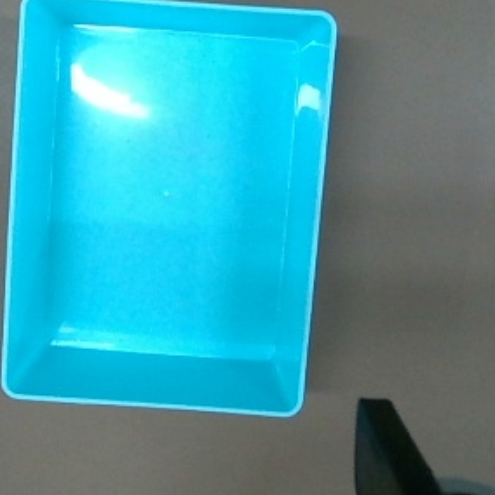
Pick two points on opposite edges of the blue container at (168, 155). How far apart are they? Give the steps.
True size ≈ 24.7 cm
Edges: (11, 193), (318, 213)
Apparent size = √((318 - 11)² + (213 - 193)²) = 308 px
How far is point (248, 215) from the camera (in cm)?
62.7
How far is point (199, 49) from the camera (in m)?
0.61
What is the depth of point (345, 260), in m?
0.63
